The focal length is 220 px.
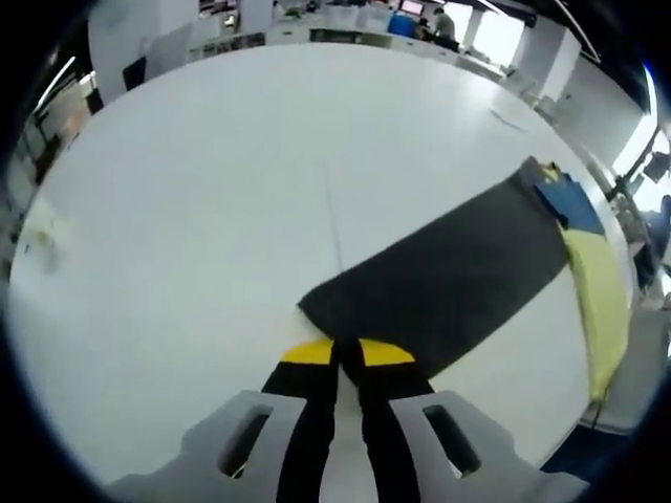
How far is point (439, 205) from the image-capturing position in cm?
18.8

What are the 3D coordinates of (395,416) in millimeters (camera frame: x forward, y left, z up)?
(54, -16, -54)

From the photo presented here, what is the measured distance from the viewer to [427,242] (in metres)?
0.16

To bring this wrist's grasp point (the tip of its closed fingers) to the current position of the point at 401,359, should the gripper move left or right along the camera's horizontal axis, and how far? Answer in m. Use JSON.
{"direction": "right", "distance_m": 0.029}

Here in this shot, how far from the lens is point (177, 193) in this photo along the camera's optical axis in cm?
16.6

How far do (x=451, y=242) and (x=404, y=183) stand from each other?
70 millimetres

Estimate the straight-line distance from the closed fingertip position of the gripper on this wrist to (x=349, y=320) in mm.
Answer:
9

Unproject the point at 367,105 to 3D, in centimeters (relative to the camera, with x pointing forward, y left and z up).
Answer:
(27.9, -3.4, 20.6)

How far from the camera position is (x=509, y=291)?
14.9 cm

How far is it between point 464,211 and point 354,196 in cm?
10.5

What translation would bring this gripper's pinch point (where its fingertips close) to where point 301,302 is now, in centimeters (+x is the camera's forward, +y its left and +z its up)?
(0.7, 2.4, 1.6)

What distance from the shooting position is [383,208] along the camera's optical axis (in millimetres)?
178

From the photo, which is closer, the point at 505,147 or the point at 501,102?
the point at 505,147

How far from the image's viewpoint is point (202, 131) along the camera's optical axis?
220 mm

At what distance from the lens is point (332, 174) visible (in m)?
0.19

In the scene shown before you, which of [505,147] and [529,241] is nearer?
[529,241]

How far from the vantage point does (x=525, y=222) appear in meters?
0.19

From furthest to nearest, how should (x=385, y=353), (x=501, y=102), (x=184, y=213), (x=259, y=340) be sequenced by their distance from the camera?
(x=501, y=102) > (x=184, y=213) > (x=259, y=340) > (x=385, y=353)

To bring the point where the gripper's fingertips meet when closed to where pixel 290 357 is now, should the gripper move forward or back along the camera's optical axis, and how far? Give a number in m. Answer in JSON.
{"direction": "back", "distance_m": 0.031}

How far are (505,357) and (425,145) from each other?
242 mm

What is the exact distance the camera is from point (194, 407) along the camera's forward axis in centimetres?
8.7

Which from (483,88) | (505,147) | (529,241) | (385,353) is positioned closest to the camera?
(385,353)

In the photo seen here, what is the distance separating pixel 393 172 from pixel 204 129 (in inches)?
9.74

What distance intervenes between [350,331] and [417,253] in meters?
0.08

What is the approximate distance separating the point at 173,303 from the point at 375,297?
141 millimetres

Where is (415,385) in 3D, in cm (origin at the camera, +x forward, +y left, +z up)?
(7.0, -2.7, -5.4)

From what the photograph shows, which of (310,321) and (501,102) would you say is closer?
(310,321)
